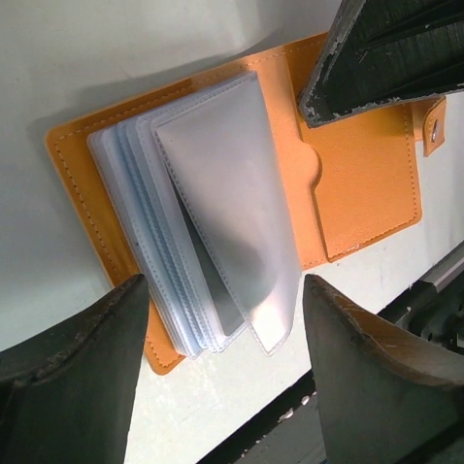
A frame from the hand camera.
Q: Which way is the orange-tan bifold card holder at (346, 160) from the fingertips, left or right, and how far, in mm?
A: Right by 57 mm.
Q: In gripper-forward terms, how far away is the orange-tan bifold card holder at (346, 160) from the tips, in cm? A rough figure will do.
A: 7 cm.
